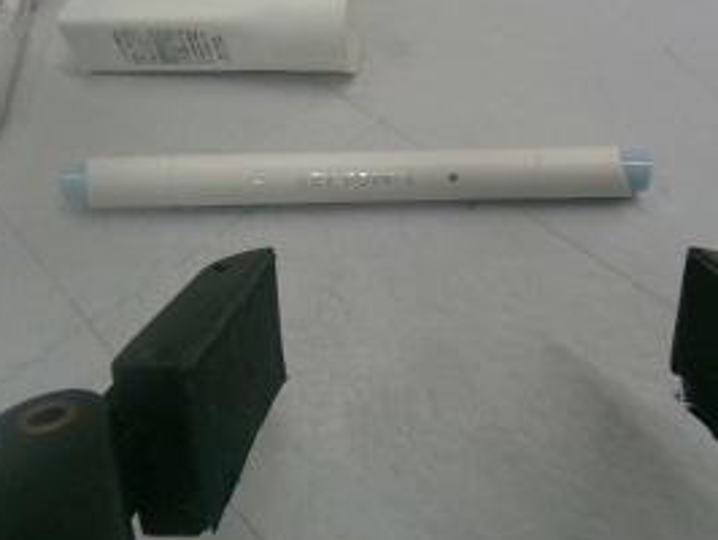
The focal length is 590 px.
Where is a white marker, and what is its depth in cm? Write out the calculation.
Location: (354, 179)
Opposite edges: (60, 183), (649, 172)
Apparent size = √((649 - 60)² + (183 - 172)²) = 589 px
Physical size ≈ 14.7 cm
Distance from the camera = focal length × physical size / apparent size = 590 × 14.7 / 589 = 14.7 cm
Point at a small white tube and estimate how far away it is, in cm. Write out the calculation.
Location: (209, 31)
Opposite edges: (60, 31), (354, 31)
Apparent size = 354 - 60 = 294 px
Physical size ≈ 8.9 cm
Distance from the camera = focal length × physical size / apparent size = 590 × 8.9 / 294 = 17.9 cm
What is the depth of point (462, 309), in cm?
13.4
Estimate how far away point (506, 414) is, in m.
0.119
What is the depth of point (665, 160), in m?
0.161
